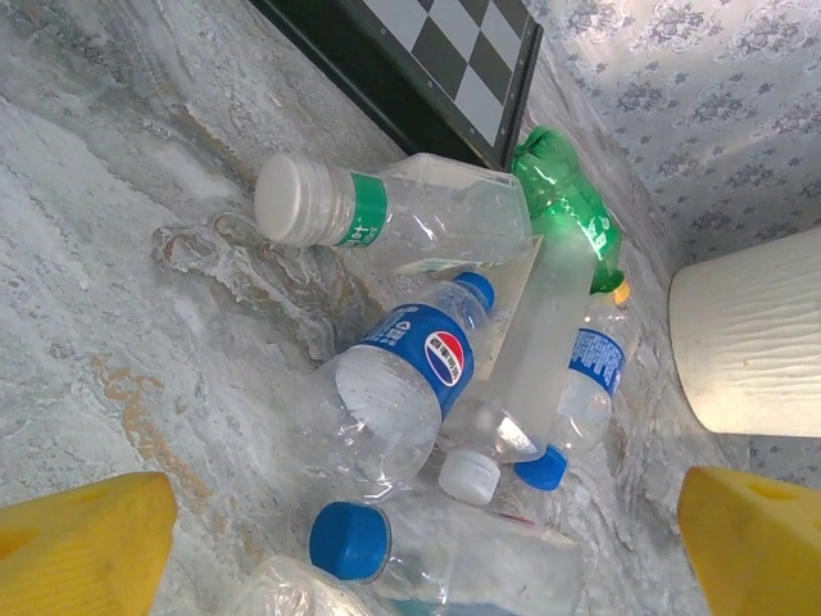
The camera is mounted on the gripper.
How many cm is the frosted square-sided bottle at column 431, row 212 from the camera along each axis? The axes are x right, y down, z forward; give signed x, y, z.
[0.7, -4.8, 25.1]
